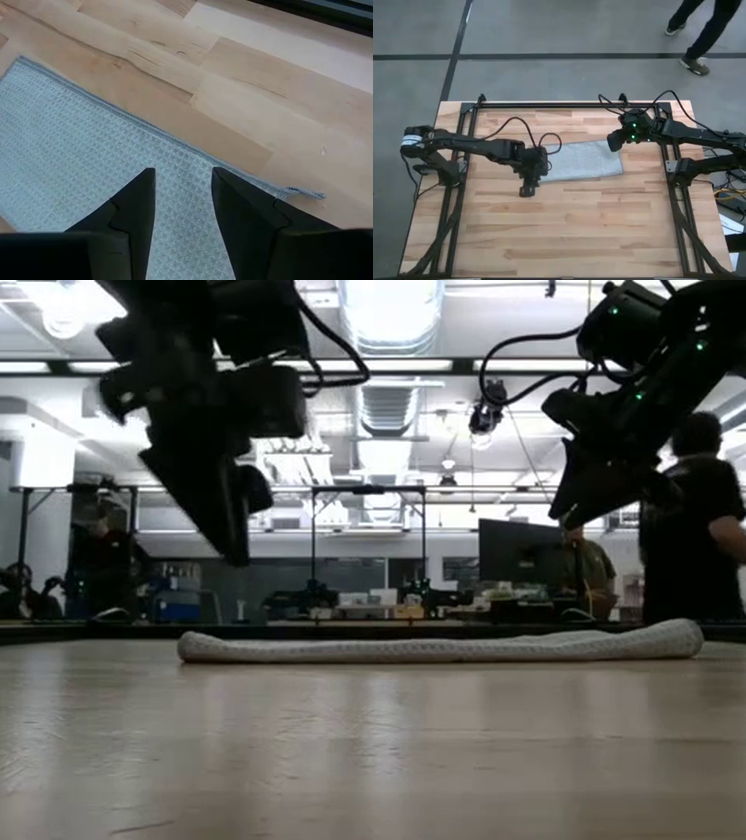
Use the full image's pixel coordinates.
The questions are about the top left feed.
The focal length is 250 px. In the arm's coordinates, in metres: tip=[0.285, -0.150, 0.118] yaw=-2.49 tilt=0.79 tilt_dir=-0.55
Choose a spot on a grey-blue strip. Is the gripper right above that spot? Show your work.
Grey-blue strip: pixel (72, 171)
Where the gripper would land: (225, 208)
Gap right in the picture ≈ -0.161 m
Gap up in the picture ≈ 0.043 m
Picture right, in the arm's axes = (cos(yaw), sin(yaw)) = (cos(-2.49), sin(-2.49)) = (-0.795, -0.606)
Picture up, in the arm's axes = (-sin(yaw), cos(yaw)) = (0.606, -0.795)
Move = gap right × picture right + gap up × picture up = -0.161 × (-0.795, -0.606) + 0.043 × (0.606, -0.795) = (0.154, 0.063) m
Goal = tip + move = (0.285, -0.150) + (0.154, 0.063) = (0.439, -0.087) m
Distance to move = √(0.154² + 0.063²) = 0.166 m
Lined up (within 0.02 m)? 0.166 ≥ 0.02, so no
